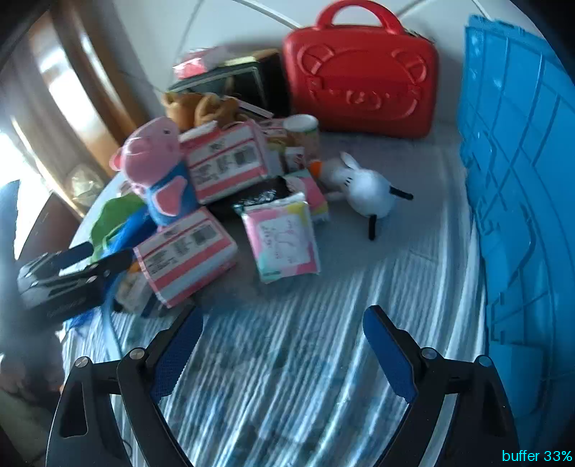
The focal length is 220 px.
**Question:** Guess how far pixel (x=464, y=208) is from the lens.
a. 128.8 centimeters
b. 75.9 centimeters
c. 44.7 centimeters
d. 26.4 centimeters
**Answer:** d.

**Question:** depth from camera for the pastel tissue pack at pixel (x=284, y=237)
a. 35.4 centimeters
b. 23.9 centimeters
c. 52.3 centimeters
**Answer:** b.

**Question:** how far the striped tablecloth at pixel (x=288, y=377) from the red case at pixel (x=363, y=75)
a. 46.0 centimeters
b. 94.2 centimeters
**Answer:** a.

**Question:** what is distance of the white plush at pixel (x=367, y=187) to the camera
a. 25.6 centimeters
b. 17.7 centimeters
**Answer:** a.

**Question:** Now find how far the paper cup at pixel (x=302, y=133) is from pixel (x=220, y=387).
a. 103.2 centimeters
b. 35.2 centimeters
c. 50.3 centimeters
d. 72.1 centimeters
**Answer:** b.

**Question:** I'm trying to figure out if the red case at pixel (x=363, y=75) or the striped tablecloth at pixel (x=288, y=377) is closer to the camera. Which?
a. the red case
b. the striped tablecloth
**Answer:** b.

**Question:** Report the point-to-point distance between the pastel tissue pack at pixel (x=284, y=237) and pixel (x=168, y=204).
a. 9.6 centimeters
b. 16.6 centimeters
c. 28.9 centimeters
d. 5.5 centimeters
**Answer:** b.

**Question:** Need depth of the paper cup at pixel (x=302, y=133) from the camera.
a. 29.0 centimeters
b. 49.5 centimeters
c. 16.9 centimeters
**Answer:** a.

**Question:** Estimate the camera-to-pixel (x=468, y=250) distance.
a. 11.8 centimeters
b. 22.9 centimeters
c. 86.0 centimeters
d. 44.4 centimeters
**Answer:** b.

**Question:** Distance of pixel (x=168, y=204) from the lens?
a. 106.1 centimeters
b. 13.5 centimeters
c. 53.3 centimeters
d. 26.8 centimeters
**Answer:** d.

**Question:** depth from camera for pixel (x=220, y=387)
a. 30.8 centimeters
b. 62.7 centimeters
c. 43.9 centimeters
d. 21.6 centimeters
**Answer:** d.

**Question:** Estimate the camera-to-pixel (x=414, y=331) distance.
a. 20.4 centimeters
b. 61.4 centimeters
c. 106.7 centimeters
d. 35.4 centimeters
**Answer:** a.

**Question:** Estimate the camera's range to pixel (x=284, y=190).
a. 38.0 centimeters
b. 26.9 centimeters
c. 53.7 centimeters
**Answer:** b.

